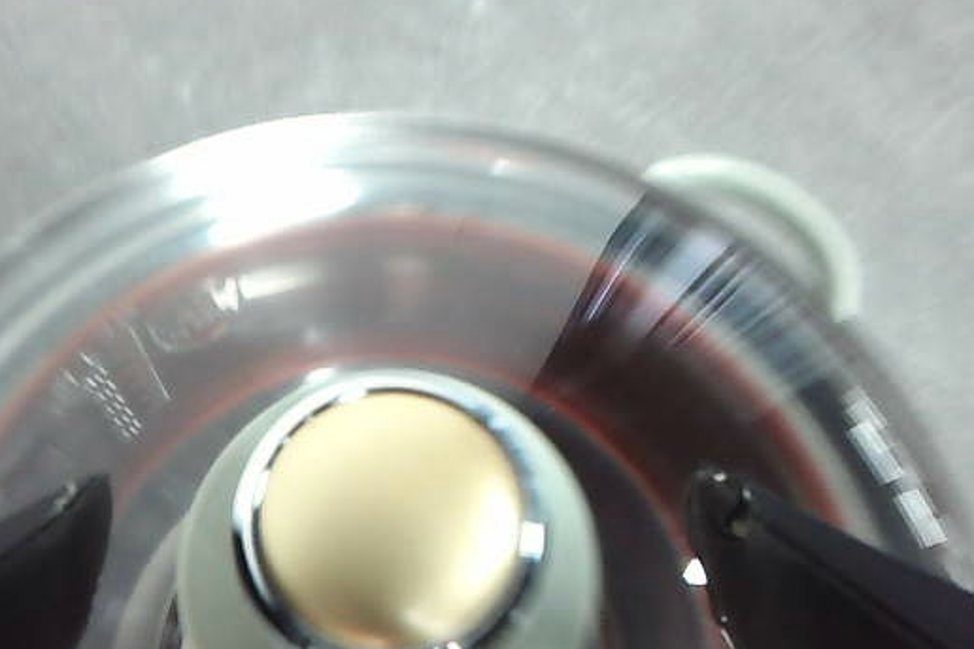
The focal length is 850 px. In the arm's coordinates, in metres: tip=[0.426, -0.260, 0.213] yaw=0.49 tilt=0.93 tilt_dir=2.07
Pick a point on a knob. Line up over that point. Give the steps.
Knob: pixel (389, 523)
Where the gripper would land: (402, 496)
Offset right in the picture ≈ -0.002 m
Offset up in the picture ≈ -0.006 m
Picture right, in the arm's axes = (cos(yaw), sin(yaw)) = (cos(0.49), sin(0.49)) = (0.882, 0.471)
Picture up, in the arm's axes = (-sin(yaw), cos(yaw)) = (-0.471, 0.882)
Move = offset right × picture right + offset up × picture up = -0.002 × (0.882, 0.471) + (-0.006) × (-0.471, 0.882) = (0.001, -0.006) m
Goal = tip + move = (0.426, -0.260) + (0.001, -0.006) = (0.427, -0.266) m
Length of the move = √(0.001² + (-0.006)²) = 0.006 m
Lined up before moving (within 0.02 m)? 0.006 < 0.02, so yes
